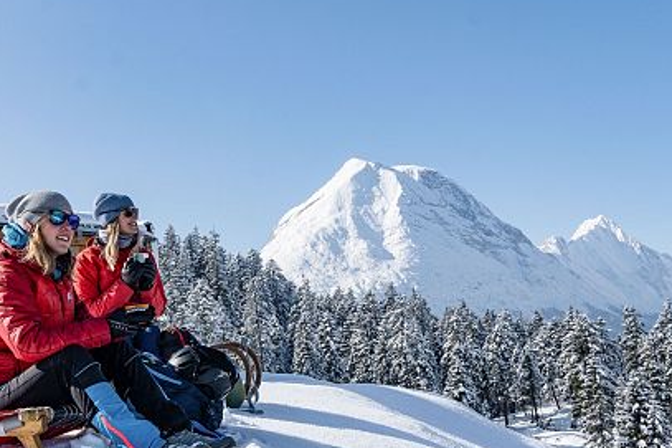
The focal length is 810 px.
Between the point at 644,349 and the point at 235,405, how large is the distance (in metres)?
63.1

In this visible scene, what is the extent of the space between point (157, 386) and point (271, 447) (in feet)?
4.08

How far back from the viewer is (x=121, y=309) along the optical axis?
243 inches

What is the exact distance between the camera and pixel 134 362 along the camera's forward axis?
17.0ft

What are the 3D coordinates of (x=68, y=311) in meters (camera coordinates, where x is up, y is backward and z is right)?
(-0.59, -5.35, -1.81)

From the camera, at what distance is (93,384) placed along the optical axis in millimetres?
4786

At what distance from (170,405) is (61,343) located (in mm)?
813

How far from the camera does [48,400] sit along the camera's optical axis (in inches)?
194

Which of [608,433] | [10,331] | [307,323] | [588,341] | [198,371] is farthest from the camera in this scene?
[307,323]

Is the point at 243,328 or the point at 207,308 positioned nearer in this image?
the point at 207,308

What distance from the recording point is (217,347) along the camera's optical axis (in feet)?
26.5

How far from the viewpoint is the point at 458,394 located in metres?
59.7

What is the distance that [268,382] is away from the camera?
12.1 meters

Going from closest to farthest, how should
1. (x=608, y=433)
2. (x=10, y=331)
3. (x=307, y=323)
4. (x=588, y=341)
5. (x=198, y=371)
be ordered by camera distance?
1. (x=10, y=331)
2. (x=198, y=371)
3. (x=608, y=433)
4. (x=588, y=341)
5. (x=307, y=323)

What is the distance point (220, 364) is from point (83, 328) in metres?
2.37

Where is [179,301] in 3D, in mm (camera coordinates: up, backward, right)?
(-6554, -67421, -13233)

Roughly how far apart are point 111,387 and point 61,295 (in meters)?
0.81

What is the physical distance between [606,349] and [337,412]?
58.9 meters

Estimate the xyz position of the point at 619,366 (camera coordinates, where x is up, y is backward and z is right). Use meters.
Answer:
(-13.10, -76.36, 26.06)

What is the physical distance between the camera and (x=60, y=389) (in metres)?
4.90

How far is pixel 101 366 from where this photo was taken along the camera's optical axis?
5250 millimetres

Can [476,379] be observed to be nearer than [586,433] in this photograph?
No

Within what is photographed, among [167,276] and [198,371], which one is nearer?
[198,371]
